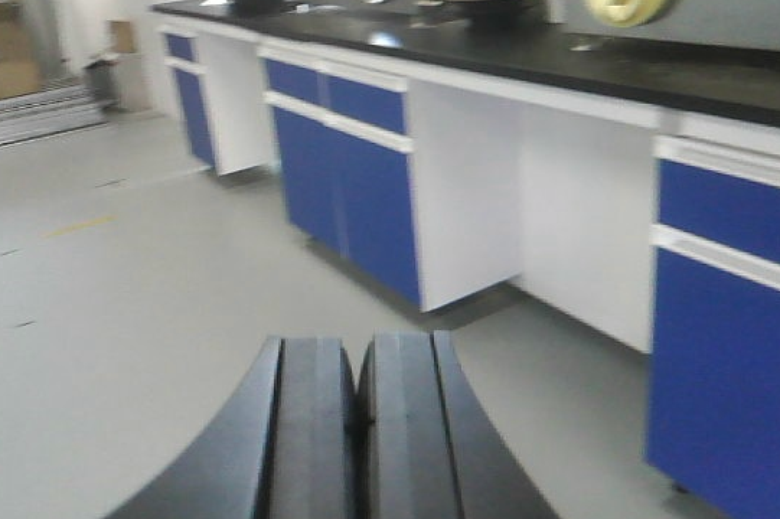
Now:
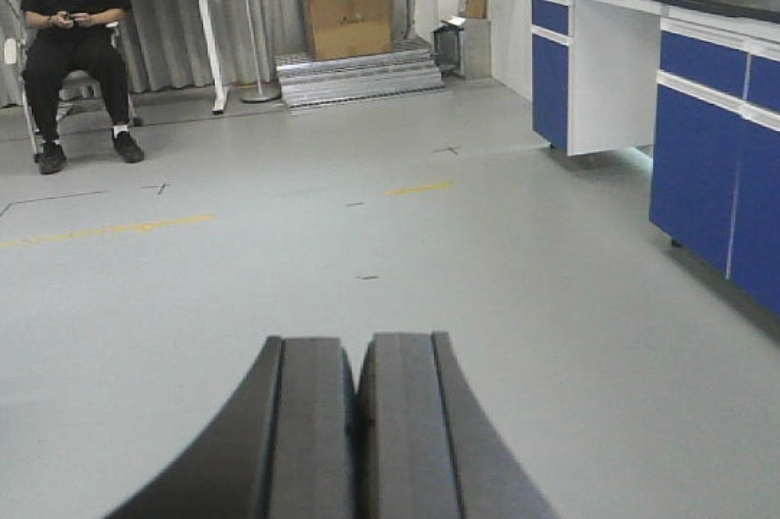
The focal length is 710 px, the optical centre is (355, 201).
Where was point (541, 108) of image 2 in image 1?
[193, 134]
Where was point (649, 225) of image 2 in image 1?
[291, 226]
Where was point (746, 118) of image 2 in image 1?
[327, 126]
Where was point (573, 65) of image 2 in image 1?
[210, 92]
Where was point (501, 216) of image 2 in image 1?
[161, 240]
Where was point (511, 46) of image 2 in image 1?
[161, 78]
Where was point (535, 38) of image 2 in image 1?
[175, 69]
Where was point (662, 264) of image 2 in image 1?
[304, 257]
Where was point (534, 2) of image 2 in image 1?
[166, 35]
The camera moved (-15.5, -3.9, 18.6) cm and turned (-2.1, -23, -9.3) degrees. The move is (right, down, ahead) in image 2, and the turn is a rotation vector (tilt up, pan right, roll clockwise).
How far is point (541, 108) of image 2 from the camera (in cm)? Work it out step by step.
Match in image 1: (193, 134)
Lens distortion: small
Without the rotation = (193, 134) rotated by (2.1, 23, 9.3) degrees = (496, 106)
Disparity in x = 496 − 541 = -45 px
Pixels from centre = 496 − 355 = 141 px
Depth = (focal length × move right − pixels from centre × move ahead) / disparity = (710 × (-15.5) − 141 × 18.6) / (-45) = (-11005 − 2622.6) / (-45) = -13627.6 / (-45) = 302.8 cm
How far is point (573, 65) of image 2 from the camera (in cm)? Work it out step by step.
Match in image 1: (210, 92)
Lens distortion: small
Without the rotation = (210, 92) rotated by (2.1, 23, 9.3) degrees = (520, 66)
Disparity in x = 520 − 573 = -53 px
Pixels from centre = 520 − 355 = 165 px
Depth = (focal length × move right − pixels from centre × move ahead) / disparity = (710 × (-15.5) − 165 × 18.6) / (-53) = (-11005 − 3069) / (-53) = -14074 / (-53) = 265.5 cm
